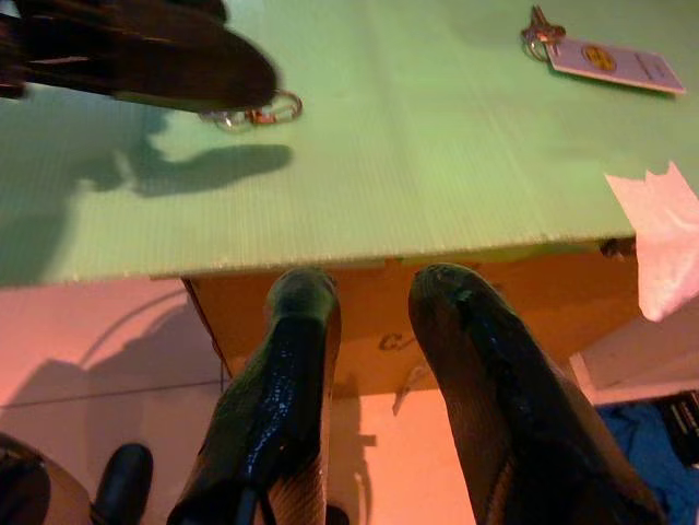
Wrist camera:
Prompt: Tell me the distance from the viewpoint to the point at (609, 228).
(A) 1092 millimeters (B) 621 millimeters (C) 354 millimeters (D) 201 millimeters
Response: D

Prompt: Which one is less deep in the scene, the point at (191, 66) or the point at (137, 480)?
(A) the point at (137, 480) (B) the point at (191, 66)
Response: B

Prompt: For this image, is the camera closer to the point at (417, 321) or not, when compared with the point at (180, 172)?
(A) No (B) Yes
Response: B

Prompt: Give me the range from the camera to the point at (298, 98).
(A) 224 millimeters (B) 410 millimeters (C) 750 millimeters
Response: A

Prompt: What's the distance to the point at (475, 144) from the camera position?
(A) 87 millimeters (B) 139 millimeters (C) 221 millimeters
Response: C

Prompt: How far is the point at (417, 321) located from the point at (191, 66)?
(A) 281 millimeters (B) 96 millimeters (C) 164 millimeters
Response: B

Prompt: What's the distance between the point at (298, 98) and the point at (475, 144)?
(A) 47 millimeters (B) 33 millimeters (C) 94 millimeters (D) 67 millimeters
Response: C

